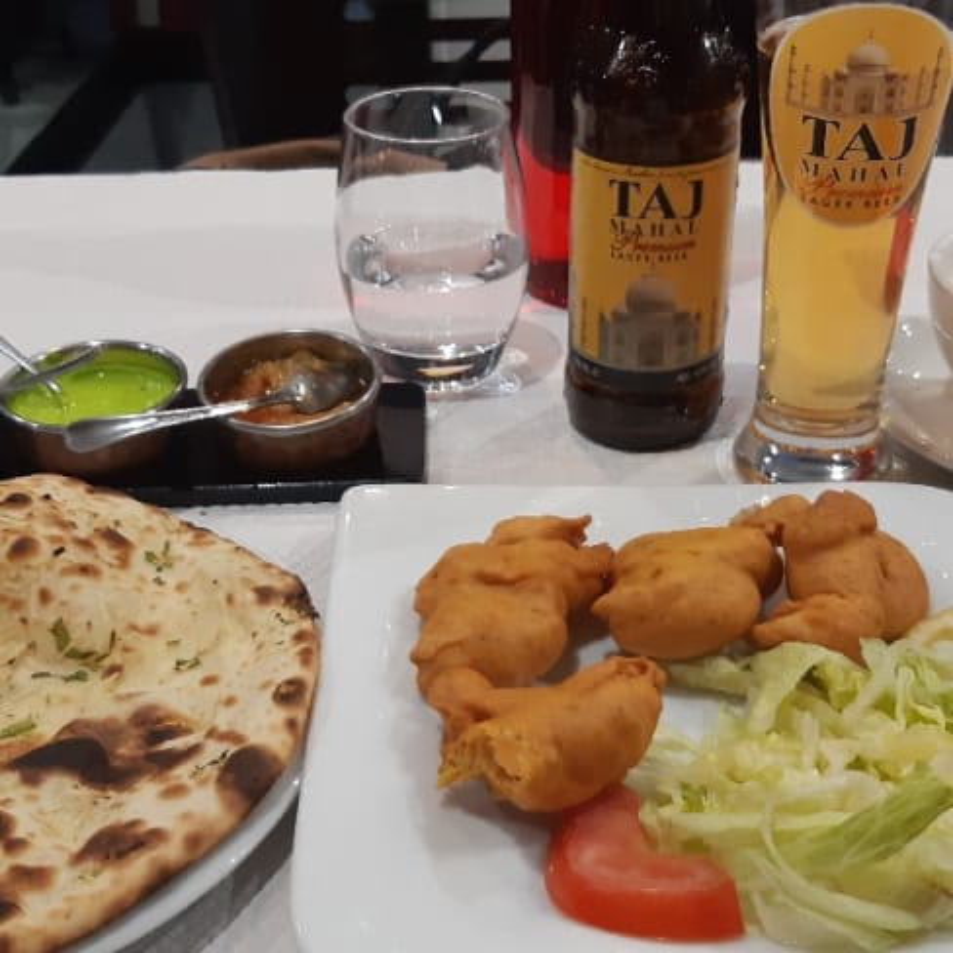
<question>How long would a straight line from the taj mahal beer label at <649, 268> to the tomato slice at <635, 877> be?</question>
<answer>Around 0.243 m</answer>
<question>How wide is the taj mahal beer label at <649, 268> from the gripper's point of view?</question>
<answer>Around 0.051 m</answer>
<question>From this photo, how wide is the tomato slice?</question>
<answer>Around 0.033 m</answer>
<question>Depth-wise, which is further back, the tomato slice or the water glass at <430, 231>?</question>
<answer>The water glass</answer>
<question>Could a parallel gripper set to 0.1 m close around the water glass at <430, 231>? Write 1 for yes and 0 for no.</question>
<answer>1</answer>
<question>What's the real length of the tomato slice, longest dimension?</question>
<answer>Around 0.054 m</answer>
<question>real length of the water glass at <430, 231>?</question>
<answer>Around 0.113 m</answer>
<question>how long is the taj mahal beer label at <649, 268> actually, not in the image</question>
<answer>Around 0.073 m</answer>
